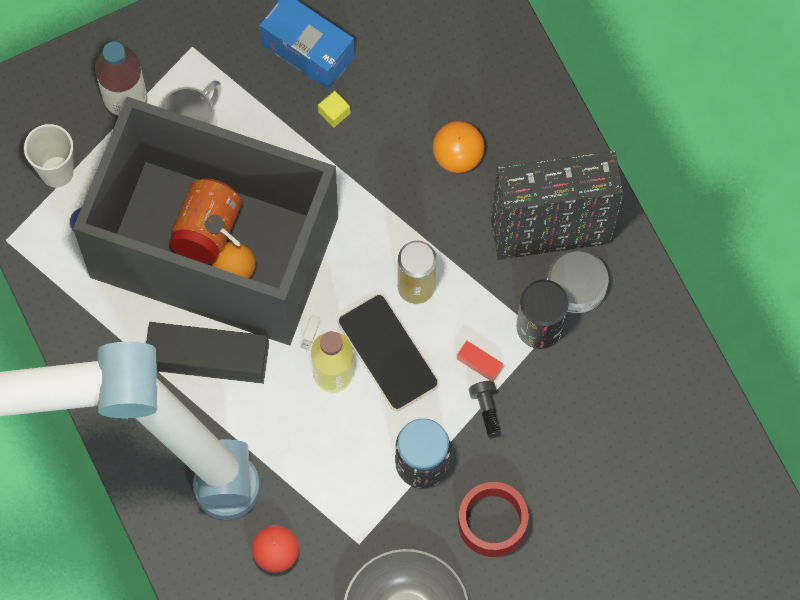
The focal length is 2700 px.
- camera-to-bottle @ column 119, row 77 distance: 3.7 metres
- far object the spot at column 677, row 247 vs the can @ column 416, row 272: the spot at column 677, row 247
- direct distance the block @ column 334, row 109–the bottle @ column 119, row 77: 0.3 metres
